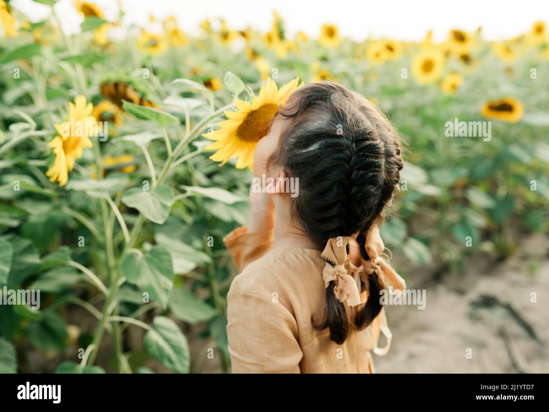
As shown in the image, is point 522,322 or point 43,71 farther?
point 522,322

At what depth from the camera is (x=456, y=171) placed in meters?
2.44

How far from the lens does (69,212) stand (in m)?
1.33

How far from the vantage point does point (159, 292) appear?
92cm

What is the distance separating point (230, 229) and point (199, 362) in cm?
70

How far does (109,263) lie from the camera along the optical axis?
1288 mm

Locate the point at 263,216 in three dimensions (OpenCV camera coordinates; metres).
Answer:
(-0.02, 0.02, 0.99)

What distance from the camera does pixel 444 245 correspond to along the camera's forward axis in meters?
2.54

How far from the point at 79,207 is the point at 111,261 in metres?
0.42

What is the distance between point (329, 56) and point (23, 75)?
4.36ft

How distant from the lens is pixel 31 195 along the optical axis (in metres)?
1.60

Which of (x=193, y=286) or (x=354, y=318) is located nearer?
(x=354, y=318)

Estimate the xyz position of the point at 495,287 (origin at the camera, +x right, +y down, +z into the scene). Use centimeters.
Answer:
(116, 43, 240)

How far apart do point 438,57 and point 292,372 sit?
2783 mm

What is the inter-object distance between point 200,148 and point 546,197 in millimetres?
2346

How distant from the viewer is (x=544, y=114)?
252 centimetres

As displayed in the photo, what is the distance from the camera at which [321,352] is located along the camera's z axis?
0.84 metres

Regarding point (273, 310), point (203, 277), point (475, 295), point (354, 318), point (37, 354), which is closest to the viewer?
point (273, 310)

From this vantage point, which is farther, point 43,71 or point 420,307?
point 420,307

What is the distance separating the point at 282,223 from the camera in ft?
2.78

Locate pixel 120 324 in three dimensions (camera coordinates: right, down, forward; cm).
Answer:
(-59, 45, 177)

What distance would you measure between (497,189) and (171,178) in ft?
8.37

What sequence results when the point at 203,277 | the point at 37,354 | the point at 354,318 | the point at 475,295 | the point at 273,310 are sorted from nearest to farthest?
the point at 273,310, the point at 354,318, the point at 203,277, the point at 37,354, the point at 475,295
